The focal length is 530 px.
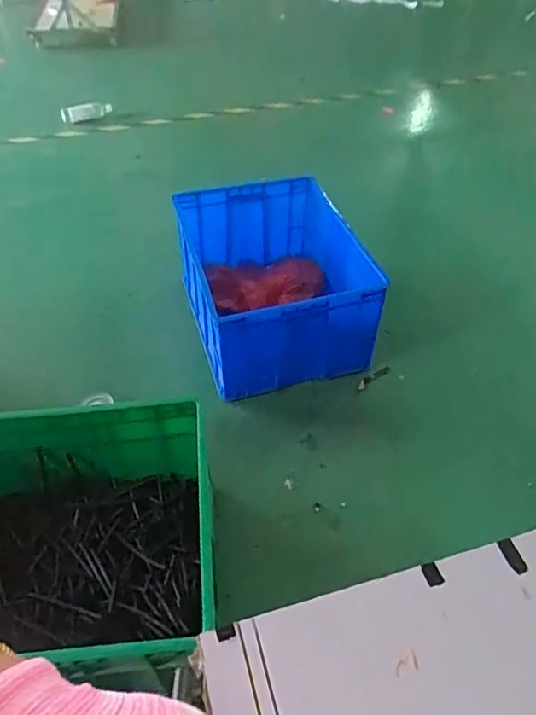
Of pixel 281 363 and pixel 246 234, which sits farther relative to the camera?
pixel 246 234

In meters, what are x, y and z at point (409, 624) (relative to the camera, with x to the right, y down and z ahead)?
(0.134, 0.252, 0.505)

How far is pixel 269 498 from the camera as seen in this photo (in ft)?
3.58

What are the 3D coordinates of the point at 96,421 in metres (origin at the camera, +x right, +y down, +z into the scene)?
(-0.307, 0.115, 0.958)

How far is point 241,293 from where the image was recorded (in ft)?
4.50

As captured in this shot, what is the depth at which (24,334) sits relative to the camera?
1.66 meters

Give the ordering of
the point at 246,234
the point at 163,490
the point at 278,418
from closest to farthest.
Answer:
the point at 163,490 < the point at 278,418 < the point at 246,234

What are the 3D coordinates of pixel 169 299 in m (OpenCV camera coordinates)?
(-0.267, -0.158, 1.448)

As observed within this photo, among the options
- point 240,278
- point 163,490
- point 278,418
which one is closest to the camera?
point 163,490

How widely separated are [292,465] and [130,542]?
37.2cm

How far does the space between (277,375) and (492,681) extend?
89.4 cm

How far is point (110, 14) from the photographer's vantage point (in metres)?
2.29

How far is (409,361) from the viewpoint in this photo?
1.33 metres

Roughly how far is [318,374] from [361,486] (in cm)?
31.5

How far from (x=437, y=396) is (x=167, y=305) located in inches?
29.02

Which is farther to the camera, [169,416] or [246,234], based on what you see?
[246,234]

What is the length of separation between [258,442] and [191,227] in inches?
26.12

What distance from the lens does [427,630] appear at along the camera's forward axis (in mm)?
503

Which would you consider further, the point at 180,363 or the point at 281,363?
the point at 180,363

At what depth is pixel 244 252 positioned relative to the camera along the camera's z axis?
1620mm

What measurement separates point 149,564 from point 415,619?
22.53 inches

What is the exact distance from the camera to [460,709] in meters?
0.48

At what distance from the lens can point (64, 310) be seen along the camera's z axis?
67.56 inches
